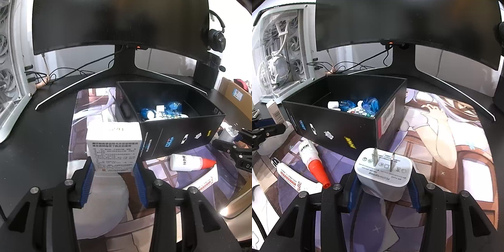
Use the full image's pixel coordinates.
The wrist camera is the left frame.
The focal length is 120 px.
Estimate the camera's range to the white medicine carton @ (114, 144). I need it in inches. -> That's 3.3 in.
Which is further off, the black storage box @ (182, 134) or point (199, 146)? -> Looks like point (199, 146).
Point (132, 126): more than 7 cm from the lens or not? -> Yep
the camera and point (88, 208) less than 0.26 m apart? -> Yep
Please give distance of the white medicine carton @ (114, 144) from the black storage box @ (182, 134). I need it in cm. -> Roughly 10.6 cm in a straight line.
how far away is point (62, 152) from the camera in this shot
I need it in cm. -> It's about 16.3 cm away.
